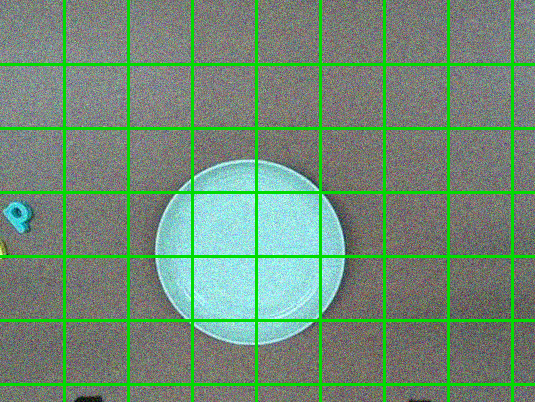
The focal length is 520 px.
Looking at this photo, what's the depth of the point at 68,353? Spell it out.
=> sixty centimetres
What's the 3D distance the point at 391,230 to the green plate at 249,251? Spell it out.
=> fifteen centimetres
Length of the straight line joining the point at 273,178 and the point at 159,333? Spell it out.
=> twenty-two centimetres
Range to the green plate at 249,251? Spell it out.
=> fifty-six centimetres
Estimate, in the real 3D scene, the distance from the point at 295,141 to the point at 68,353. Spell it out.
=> thirty-six centimetres
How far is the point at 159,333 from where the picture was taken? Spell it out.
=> fifty-eight centimetres
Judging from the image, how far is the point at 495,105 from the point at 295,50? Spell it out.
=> twenty-one centimetres
